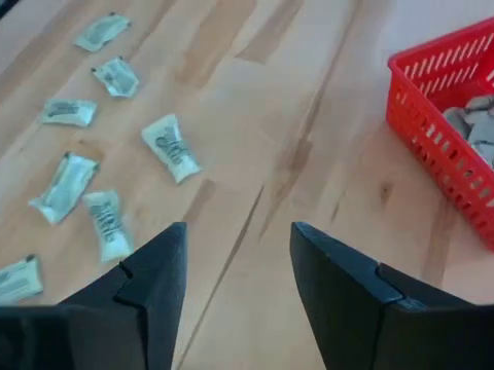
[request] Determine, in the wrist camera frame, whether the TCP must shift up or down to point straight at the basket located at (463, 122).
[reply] up
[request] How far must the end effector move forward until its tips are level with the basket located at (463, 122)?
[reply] 14.6 centimeters
